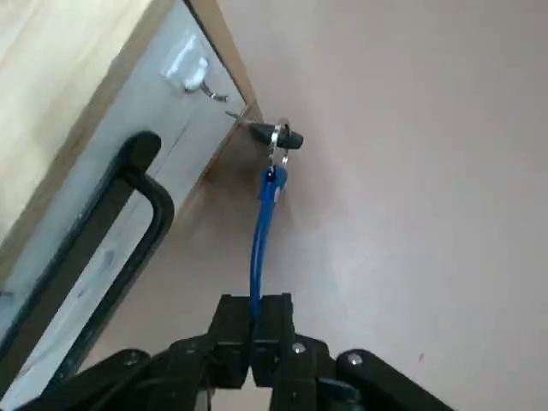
camera depth of the surface at (87, 387) (centimetres): 8
straight-line distance the surface at (50, 301) to the surface at (151, 238) (centimetres): 7
the surface at (86, 212) observed depth (centimetres): 16
